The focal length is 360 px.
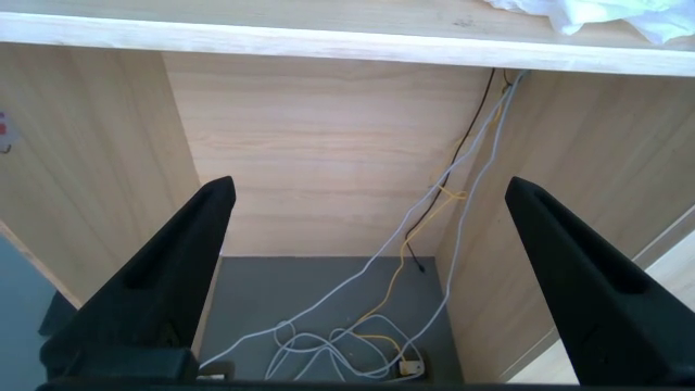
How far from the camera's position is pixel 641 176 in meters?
0.48

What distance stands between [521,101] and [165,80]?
2.430ft

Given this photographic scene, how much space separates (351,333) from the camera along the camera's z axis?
1.07 metres

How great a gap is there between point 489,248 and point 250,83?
673 mm

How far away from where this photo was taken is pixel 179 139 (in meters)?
0.82

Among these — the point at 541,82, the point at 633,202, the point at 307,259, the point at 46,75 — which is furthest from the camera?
the point at 307,259

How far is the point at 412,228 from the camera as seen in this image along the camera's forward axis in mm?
1134

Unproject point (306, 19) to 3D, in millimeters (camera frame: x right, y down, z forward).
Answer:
(-27, -130, 244)

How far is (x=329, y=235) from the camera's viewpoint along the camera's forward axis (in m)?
1.15

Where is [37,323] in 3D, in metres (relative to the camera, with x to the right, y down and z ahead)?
(-0.878, 0.323, 1.026)

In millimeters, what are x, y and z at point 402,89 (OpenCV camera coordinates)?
(126, -264, 794)

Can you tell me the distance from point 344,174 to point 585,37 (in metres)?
0.73

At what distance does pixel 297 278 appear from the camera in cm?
115.8

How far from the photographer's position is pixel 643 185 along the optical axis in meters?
0.48

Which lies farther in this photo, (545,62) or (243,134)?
(243,134)

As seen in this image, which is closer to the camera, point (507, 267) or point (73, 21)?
point (73, 21)

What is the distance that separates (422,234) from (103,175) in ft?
2.86

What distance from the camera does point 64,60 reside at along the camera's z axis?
0.47 m

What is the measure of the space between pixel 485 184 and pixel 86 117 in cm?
81.7

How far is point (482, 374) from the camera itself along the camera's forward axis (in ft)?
3.00

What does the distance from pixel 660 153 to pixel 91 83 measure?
2.574 ft

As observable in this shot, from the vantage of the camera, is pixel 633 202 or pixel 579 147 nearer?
pixel 633 202

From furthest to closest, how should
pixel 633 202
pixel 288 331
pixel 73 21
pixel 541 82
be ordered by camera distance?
pixel 288 331 → pixel 541 82 → pixel 633 202 → pixel 73 21
